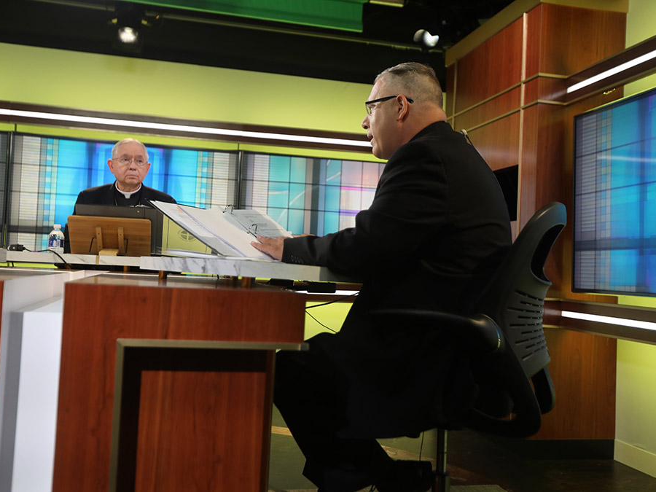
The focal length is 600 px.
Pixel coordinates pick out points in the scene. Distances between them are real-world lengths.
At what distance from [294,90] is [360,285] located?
1973mm

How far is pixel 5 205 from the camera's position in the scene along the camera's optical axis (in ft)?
15.3

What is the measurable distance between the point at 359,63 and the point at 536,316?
4.28 m

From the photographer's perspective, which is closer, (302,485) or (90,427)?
(90,427)

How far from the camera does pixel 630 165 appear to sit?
118 inches

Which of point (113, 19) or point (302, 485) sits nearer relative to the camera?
point (302, 485)

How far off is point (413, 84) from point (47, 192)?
3782 mm

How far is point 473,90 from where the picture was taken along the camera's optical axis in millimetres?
4462

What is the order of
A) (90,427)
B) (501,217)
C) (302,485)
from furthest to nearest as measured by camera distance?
(302,485) > (501,217) > (90,427)

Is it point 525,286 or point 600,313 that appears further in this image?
point 600,313

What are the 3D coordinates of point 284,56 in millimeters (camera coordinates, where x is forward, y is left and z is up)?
(5365, 390, 1701)

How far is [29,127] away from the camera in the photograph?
4723mm

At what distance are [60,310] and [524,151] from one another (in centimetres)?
290

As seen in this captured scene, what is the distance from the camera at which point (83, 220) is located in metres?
3.12

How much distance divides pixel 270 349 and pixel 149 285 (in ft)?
1.08

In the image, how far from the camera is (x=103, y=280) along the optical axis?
154 centimetres

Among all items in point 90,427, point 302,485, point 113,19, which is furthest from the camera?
point 113,19

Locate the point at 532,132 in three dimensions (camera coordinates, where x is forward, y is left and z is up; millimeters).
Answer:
(3588, -1224, 681)

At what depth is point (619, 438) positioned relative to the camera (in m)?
3.57

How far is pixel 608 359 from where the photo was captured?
3581 mm

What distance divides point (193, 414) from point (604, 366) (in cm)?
290

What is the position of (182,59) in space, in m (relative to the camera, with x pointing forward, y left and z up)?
(5.19, 1.26, 1.62)

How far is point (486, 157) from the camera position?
164 inches
